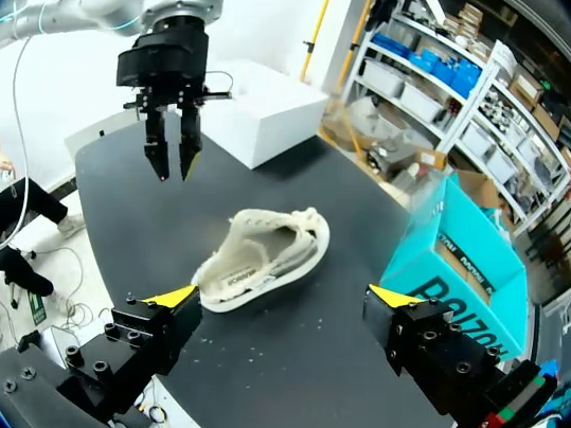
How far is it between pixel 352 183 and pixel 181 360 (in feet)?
1.82

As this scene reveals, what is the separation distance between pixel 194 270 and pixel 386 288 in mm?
357

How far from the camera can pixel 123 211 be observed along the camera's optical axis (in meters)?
0.37

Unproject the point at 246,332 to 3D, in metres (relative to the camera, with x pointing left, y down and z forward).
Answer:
(0.060, 0.182, 0.307)

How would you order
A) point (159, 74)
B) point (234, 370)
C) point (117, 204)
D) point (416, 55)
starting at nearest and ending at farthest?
point (159, 74)
point (234, 370)
point (117, 204)
point (416, 55)

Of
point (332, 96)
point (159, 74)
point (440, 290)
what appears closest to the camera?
point (159, 74)

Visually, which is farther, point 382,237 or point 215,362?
point 382,237

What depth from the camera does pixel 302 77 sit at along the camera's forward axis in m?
1.46

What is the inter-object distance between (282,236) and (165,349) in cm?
29.0

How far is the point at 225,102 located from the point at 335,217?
364mm

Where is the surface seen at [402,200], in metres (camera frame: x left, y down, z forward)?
(-0.827, -0.092, 1.436)

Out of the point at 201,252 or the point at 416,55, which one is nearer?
the point at 201,252

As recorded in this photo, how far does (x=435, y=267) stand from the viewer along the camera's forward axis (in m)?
0.29

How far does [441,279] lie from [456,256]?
314 millimetres

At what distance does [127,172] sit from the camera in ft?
1.43

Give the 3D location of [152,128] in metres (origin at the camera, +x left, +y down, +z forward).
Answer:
(0.151, -0.096, 0.207)

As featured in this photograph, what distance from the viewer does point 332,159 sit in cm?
62.6

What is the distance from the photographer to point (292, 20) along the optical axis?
140.3cm

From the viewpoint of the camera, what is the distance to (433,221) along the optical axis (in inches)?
13.72

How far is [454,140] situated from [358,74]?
123.2 centimetres

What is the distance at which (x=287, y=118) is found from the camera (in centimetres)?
49.5

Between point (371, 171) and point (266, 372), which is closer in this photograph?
point (266, 372)

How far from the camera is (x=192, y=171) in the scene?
1.572 feet
